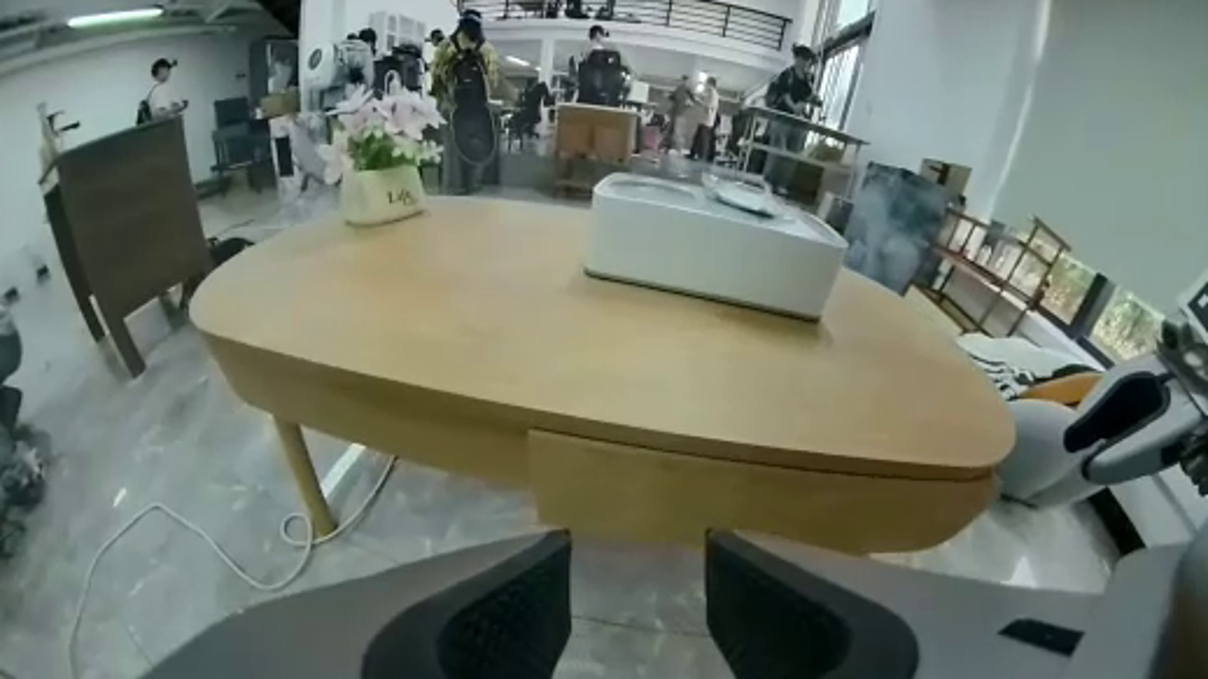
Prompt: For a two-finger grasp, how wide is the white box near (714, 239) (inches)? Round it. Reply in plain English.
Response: The physical width of the white box near (714, 239) comes out to 4 in.

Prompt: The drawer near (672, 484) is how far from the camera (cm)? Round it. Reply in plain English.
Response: Relative to the camera, the drawer near (672, 484) sits at a depth of 21 cm.

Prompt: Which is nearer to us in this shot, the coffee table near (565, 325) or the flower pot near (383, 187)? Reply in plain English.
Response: Of the coffee table near (565, 325) and the flower pot near (383, 187), the shallower in depth is the coffee table.

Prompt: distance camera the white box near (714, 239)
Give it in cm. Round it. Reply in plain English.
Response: The camera is separated from the white box near (714, 239) by 32 cm.

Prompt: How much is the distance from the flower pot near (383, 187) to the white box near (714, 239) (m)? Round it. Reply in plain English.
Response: A straight line from the flower pot near (383, 187) to the white box near (714, 239) would be 0.47 m long.

